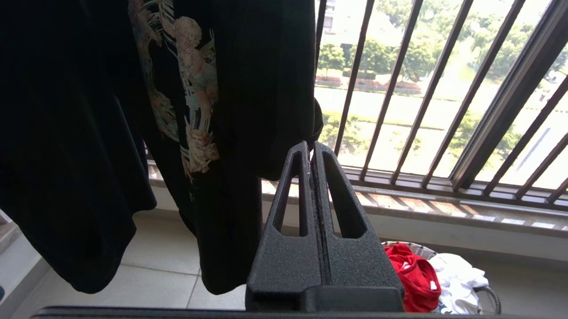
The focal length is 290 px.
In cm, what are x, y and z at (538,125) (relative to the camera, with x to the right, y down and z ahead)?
(85.4, -12.7, 94.9)

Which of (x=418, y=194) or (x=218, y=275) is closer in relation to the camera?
(x=218, y=275)

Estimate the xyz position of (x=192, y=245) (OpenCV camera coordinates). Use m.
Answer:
(-0.397, 0.361, 1.264)

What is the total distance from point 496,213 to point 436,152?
1.234 ft

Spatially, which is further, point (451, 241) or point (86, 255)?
point (451, 241)

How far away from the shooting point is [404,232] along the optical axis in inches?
48.27

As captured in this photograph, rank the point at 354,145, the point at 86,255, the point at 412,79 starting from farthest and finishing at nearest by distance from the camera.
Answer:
the point at 354,145
the point at 412,79
the point at 86,255

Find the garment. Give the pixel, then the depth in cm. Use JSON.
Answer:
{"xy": [415, 276], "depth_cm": 76.5}

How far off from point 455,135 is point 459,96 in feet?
0.577

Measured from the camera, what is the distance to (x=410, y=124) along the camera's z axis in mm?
1023

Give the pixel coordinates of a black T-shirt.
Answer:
(88, 133)

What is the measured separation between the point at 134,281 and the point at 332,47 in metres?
1.134

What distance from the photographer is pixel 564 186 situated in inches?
42.94

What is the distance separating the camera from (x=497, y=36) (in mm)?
801

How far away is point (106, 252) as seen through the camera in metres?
0.566

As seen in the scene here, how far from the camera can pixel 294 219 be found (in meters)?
1.238

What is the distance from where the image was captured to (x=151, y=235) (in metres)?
1.281

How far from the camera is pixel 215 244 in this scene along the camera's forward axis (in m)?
0.514

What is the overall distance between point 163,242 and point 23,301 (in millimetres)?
503
